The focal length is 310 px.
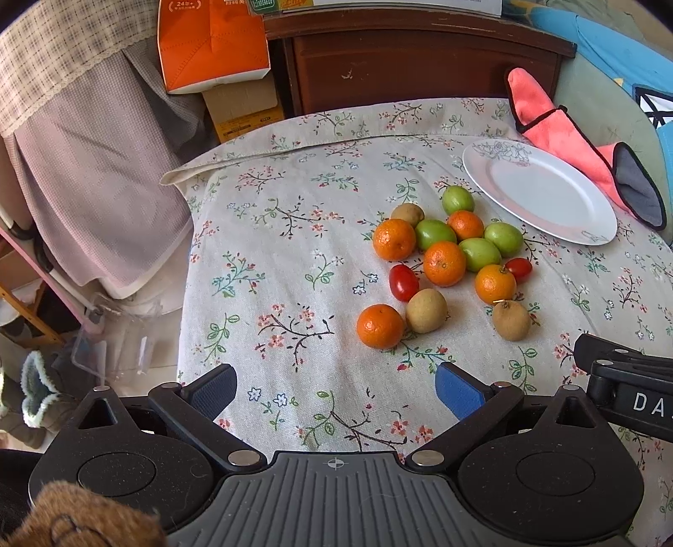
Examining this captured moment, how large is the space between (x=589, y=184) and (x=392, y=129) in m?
0.277

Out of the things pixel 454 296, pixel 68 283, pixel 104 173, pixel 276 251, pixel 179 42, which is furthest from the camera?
pixel 68 283

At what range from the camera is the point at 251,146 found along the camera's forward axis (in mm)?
357

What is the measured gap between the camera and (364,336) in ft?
0.639

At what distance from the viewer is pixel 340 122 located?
0.359 meters

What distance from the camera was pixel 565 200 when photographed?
0.929 ft

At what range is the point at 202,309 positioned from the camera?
238 mm

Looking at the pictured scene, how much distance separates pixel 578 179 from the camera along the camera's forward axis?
11.91 inches

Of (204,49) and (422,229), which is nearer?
(422,229)

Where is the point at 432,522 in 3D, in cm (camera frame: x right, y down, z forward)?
(1.6, 4.0, 4.2)

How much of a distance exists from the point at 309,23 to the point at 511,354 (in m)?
0.392

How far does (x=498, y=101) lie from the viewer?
373 millimetres

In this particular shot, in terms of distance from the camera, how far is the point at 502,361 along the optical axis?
0.189 metres

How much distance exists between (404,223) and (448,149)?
19.7 centimetres

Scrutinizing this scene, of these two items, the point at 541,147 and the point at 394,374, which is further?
the point at 541,147

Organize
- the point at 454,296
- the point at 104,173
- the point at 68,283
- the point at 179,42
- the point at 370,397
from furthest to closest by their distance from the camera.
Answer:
the point at 68,283
the point at 104,173
the point at 179,42
the point at 454,296
the point at 370,397

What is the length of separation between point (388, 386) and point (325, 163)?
264 millimetres

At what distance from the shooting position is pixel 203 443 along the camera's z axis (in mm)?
64

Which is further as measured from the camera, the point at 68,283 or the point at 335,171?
the point at 68,283

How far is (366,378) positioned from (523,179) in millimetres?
295

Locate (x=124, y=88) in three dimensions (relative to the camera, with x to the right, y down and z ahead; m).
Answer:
(-0.310, -0.295, 0.305)

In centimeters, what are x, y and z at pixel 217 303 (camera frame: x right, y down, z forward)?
(-9.6, 1.0, 24.0)

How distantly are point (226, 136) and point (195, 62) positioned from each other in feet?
0.560
